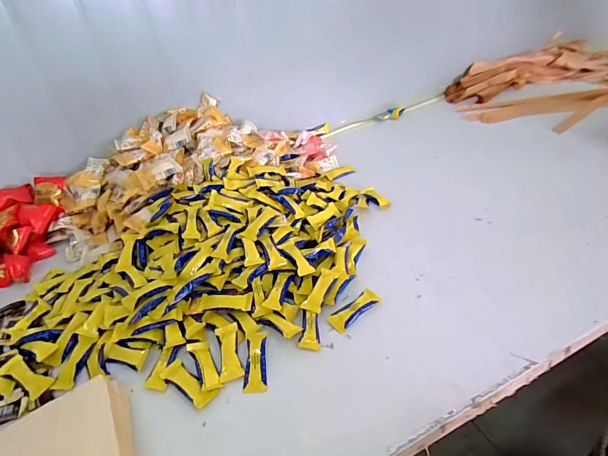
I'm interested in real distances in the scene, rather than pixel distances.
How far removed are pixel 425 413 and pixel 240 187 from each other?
41.0cm

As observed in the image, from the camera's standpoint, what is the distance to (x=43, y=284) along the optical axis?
1.822 ft

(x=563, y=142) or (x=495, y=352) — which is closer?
(x=495, y=352)

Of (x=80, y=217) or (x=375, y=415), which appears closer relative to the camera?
(x=375, y=415)

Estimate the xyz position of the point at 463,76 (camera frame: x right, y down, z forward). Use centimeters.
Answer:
(46.0, -43.8, 104.6)

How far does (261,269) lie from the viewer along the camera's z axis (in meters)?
0.476

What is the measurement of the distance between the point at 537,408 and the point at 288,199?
0.886 meters

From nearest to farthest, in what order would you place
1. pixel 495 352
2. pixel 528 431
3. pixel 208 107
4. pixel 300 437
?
pixel 300 437
pixel 495 352
pixel 208 107
pixel 528 431

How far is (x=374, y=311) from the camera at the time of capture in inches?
17.22

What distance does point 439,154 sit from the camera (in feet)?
2.589

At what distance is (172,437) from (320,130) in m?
0.741

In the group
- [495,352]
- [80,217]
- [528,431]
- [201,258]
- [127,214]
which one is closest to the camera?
[495,352]

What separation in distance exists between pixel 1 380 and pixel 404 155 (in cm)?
77.3

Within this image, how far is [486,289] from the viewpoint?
450 mm

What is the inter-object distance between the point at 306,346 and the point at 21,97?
67.1 centimetres

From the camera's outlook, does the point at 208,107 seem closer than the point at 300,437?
No

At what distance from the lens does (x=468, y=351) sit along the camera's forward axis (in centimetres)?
38.3

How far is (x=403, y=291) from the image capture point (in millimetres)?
464

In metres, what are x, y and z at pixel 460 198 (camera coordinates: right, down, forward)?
(0.266, -0.049, 0.615)

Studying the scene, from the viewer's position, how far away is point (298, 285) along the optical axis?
48.2cm

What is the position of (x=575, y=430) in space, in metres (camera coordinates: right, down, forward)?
(0.664, 0.495, 0.886)

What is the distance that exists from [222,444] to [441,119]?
86.1 cm

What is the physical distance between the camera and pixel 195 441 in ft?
1.126
